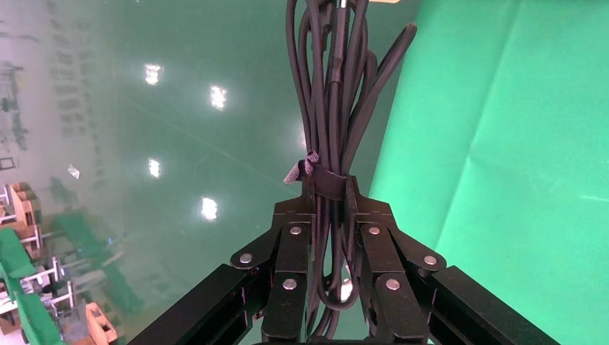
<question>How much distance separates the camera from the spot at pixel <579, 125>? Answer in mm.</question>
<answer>Around 339 millimetres.</answer>
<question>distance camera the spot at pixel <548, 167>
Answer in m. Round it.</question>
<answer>Around 0.36 metres.</answer>
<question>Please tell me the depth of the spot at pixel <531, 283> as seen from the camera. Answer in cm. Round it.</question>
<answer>Around 40 centimetres.</answer>
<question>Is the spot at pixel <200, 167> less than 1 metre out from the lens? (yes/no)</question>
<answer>Yes.</answer>
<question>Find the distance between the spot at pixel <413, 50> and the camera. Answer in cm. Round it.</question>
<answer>Around 43 centimetres.</answer>
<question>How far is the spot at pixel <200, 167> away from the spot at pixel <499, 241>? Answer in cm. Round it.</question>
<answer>Around 61 centimetres.</answer>
